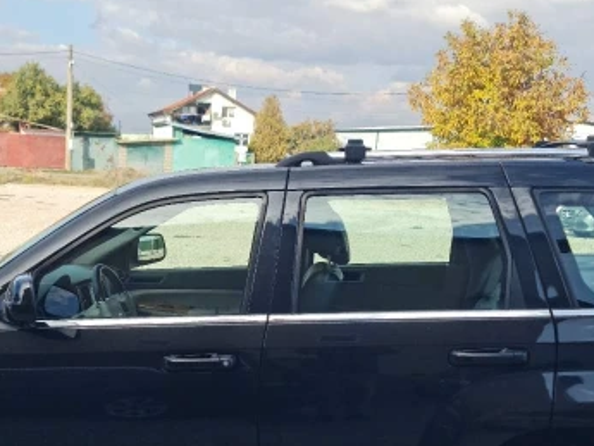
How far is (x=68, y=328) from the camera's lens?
3.61 m

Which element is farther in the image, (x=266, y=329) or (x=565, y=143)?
(x=565, y=143)

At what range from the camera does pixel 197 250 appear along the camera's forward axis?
4.61m

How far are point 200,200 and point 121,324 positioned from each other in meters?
0.55

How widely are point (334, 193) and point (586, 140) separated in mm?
987

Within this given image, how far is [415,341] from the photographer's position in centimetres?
353

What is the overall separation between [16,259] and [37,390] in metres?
0.50

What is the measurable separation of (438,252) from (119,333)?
4.43 ft

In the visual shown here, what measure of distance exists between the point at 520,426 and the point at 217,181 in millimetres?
1383

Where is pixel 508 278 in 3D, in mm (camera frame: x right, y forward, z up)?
(726, 3623, -193)

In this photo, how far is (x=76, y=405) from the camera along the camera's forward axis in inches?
142

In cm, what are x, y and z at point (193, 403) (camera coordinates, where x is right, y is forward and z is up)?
(-36, 357, -63)

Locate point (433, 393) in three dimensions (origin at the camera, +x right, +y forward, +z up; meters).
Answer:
(0.46, 3.51, -0.58)

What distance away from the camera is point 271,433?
3.55 m

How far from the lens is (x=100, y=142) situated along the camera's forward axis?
224 feet

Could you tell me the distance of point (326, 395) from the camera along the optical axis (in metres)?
3.54

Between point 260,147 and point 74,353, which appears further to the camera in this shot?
point 260,147

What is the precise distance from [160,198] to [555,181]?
4.59 feet

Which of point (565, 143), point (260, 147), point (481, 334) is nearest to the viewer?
point (481, 334)

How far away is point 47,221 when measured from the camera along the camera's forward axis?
81.8 ft

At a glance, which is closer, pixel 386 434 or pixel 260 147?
pixel 386 434

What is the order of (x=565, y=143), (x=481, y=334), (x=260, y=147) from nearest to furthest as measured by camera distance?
(x=481, y=334), (x=565, y=143), (x=260, y=147)

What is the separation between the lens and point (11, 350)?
3608 mm
